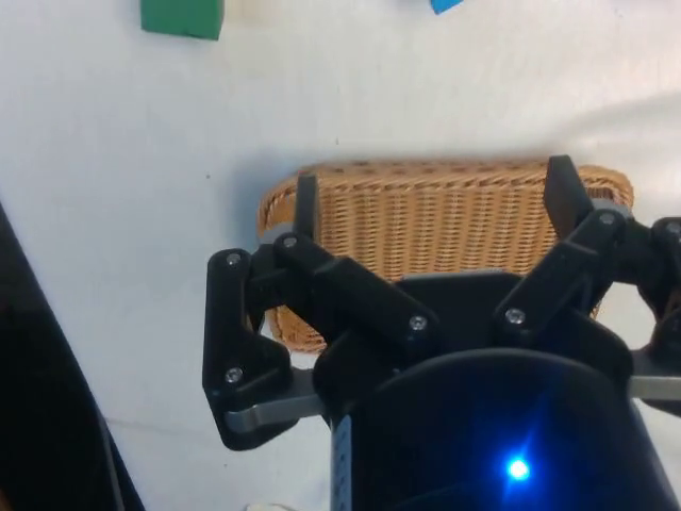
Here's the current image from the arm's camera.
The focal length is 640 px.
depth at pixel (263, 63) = 49.2 cm
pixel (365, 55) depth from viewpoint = 49.3 cm
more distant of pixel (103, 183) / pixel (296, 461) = pixel (296, 461)
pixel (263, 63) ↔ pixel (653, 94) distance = 31.1 cm
